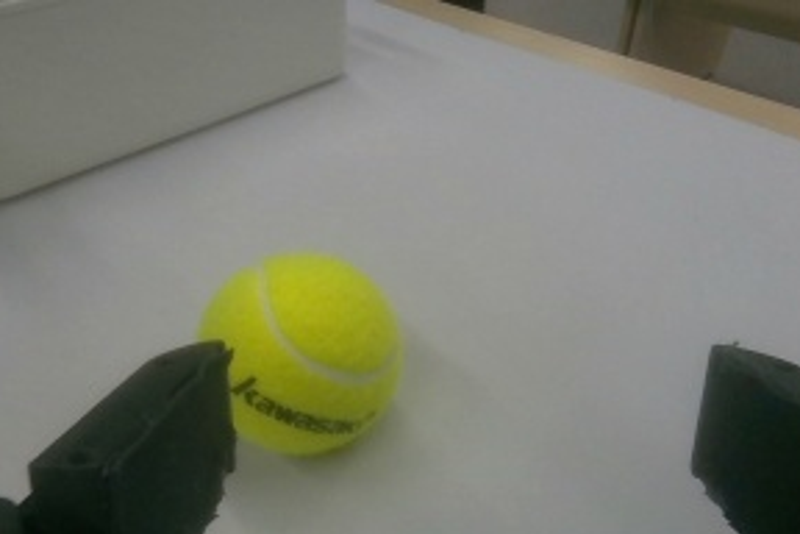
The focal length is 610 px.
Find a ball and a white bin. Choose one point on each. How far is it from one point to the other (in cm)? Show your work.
Ball: pixel (301, 354), depth ≈ 17.0 cm
White bin: pixel (95, 76), depth ≈ 32.8 cm
Gap across the image ≈ 20.3 cm
Depth gap = 32.8 - 17.0 = 15.8 cm
Straight-line distance = sqrt(gap across the image^2 + depth gap^2) = sqrt(20.3^2 + 15.8^2) = 25.7 cm
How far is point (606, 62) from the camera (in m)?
0.525
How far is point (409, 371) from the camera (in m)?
0.243
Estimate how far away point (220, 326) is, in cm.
17.9
